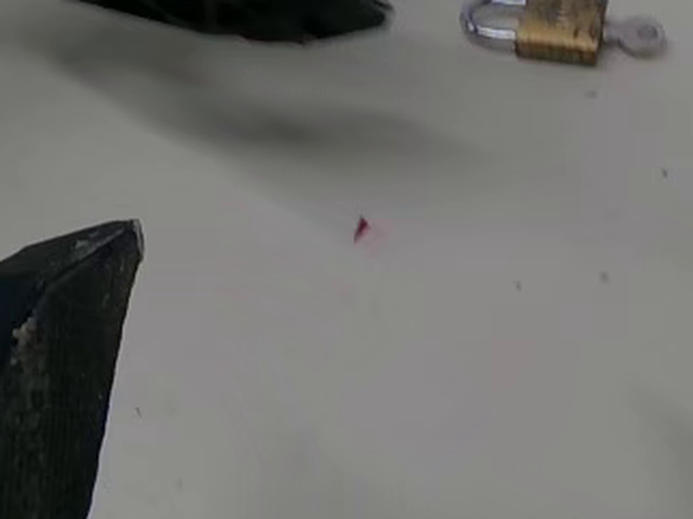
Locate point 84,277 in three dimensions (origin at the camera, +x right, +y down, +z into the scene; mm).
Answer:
(-26, 2, 85)

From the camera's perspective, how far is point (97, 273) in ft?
0.290

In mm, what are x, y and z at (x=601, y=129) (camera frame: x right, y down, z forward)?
(65, -33, 213)

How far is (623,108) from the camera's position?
0.217 m

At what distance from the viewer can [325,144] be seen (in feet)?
0.717

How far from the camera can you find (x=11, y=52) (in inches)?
9.71

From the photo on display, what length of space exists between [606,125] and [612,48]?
3.0 centimetres

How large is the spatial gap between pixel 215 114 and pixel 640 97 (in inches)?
4.44

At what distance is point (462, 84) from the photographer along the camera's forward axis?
227mm

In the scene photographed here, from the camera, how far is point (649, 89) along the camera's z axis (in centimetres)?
22.0

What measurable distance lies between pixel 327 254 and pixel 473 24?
0.084 metres

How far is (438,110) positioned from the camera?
0.222 metres

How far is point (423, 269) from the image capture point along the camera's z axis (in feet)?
0.637

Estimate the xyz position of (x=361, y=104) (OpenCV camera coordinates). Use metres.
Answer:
(0.004, -0.042, 0.226)

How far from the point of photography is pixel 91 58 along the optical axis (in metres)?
0.242

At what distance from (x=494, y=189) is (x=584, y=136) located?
2.9 cm
